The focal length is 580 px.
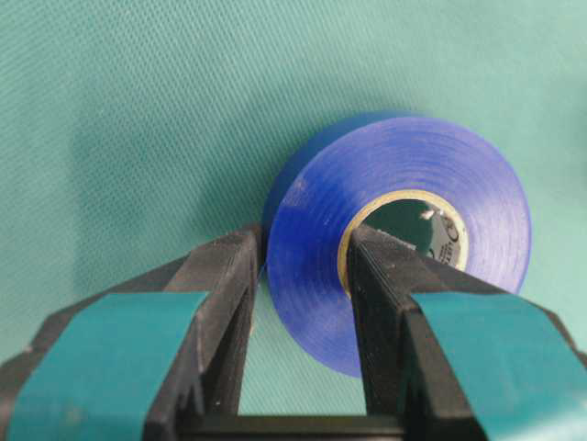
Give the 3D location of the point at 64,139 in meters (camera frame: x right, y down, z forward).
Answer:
(-0.059, -0.021, 0.157)

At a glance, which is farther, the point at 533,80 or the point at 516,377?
the point at 533,80

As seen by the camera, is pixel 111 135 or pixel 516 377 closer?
pixel 516 377

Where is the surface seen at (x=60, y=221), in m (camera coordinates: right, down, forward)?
(-0.062, 0.001, 0.163)

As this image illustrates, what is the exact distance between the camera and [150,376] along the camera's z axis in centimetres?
7.5

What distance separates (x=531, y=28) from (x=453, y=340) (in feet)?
0.458

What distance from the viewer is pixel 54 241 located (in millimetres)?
164

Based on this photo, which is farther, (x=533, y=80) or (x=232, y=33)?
(x=533, y=80)

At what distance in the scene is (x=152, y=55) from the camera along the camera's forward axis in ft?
0.516

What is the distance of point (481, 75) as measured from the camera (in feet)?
0.615

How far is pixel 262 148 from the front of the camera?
17.4 cm

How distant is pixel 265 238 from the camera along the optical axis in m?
0.154

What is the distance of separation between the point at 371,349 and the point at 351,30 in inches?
3.75

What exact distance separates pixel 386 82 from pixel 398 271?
0.081m

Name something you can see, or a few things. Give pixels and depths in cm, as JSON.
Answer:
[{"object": "blue tape", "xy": [312, 285], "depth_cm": 15.0}]

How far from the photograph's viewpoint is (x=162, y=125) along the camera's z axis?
6.43 inches

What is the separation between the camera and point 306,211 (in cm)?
14.5
